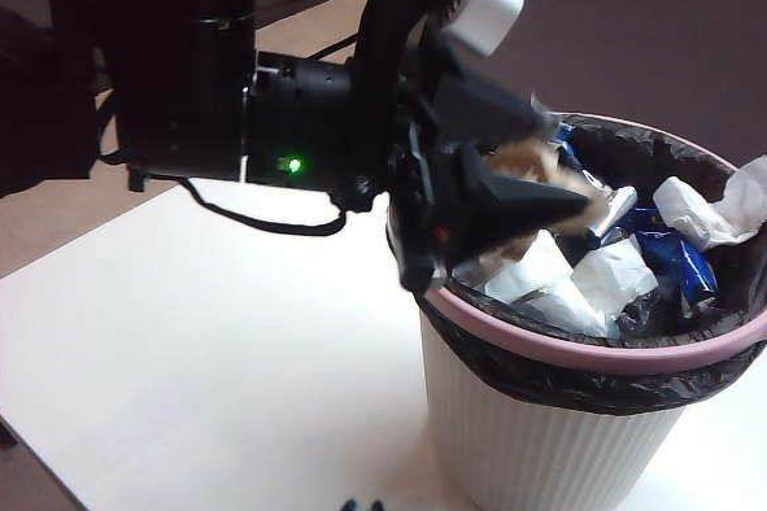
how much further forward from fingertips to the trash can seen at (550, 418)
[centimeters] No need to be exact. ~20 cm
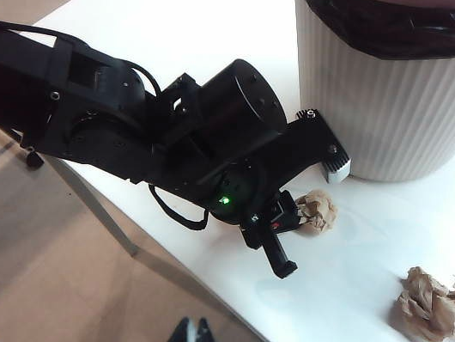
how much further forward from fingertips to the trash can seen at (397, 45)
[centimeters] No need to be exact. ~21 cm
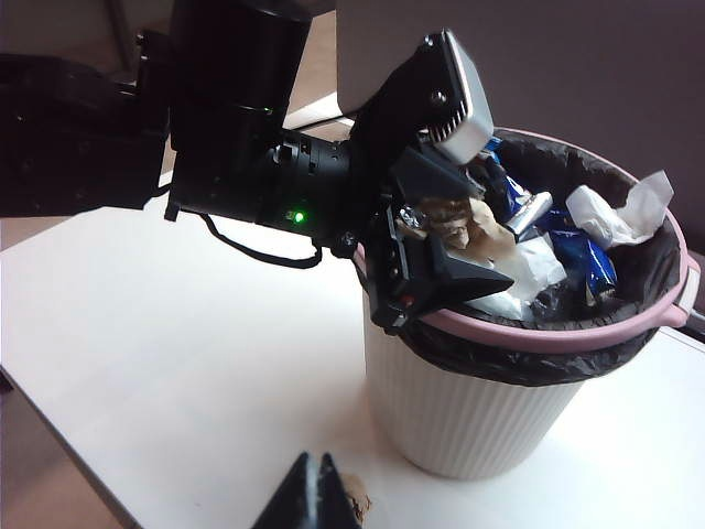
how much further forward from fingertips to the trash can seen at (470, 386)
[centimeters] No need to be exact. ~20 cm
